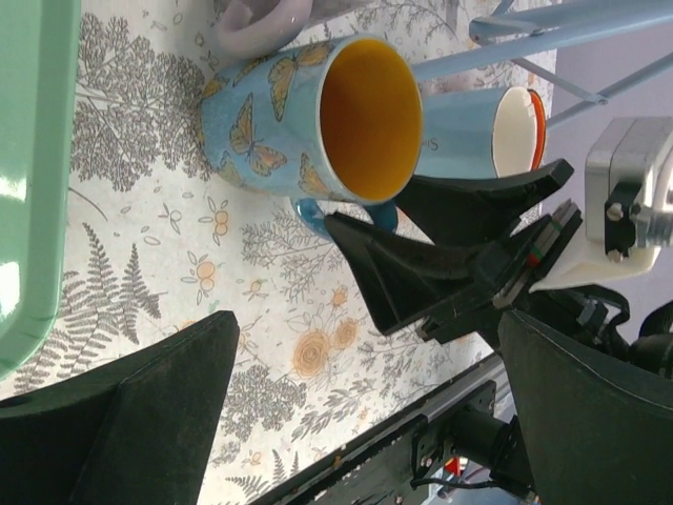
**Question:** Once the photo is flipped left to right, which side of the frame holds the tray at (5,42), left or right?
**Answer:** right

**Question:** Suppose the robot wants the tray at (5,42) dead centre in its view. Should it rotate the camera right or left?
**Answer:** left

